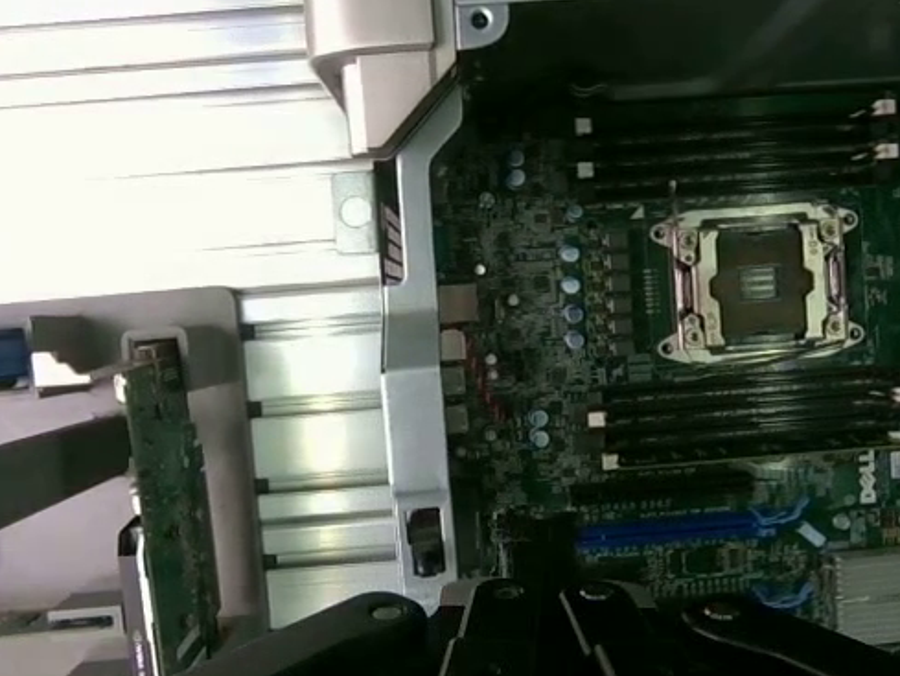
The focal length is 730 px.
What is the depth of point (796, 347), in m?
0.350
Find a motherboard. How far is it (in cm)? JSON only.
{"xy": [740, 325], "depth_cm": 34.9}
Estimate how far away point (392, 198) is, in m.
0.215
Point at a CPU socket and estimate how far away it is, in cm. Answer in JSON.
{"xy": [757, 269], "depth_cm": 34.8}
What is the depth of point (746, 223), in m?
0.348
